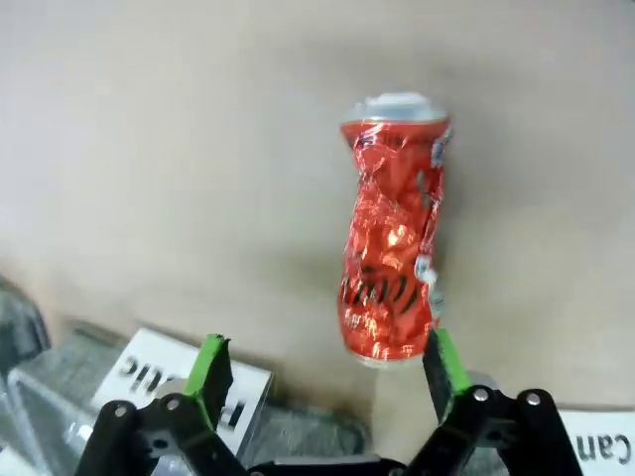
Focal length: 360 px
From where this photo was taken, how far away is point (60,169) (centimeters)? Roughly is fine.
23 cm
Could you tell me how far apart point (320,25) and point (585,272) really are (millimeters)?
216 mm
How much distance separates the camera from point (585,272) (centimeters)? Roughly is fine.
18 cm
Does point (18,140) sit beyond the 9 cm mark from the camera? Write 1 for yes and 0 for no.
1
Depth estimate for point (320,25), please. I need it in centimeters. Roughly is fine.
17 cm
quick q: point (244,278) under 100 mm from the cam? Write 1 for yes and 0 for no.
0
